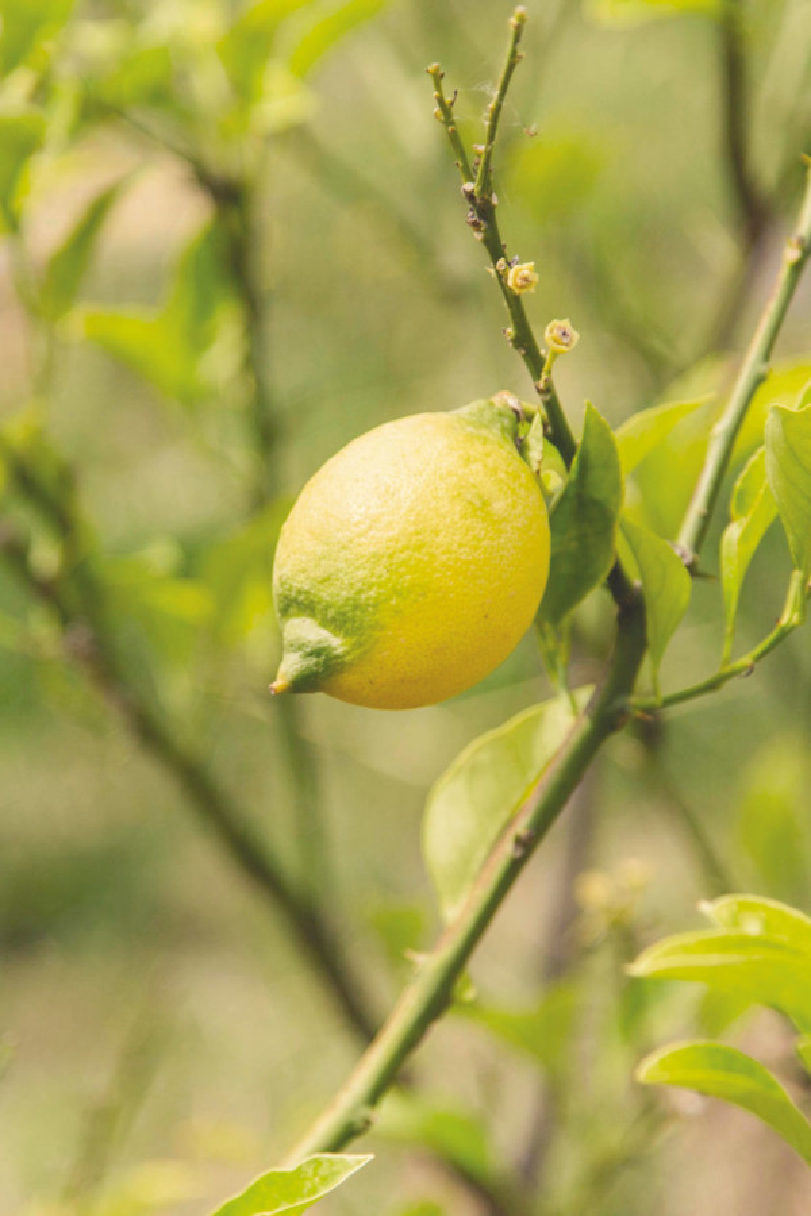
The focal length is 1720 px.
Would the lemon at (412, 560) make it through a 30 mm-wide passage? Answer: no
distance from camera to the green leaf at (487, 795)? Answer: 453 mm
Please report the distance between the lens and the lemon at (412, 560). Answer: 375 mm
